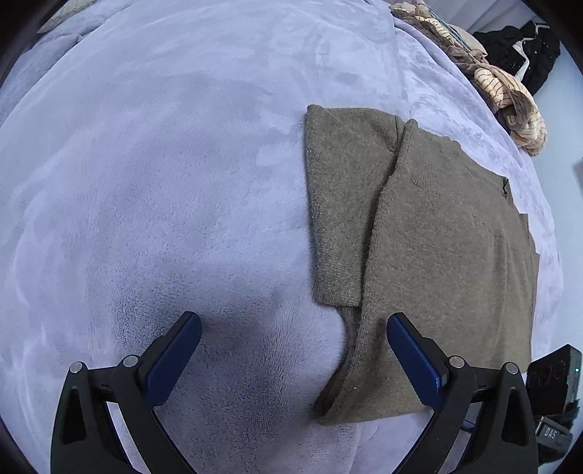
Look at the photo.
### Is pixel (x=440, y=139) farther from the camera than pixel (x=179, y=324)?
yes

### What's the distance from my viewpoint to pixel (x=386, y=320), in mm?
133mm

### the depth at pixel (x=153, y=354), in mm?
67mm

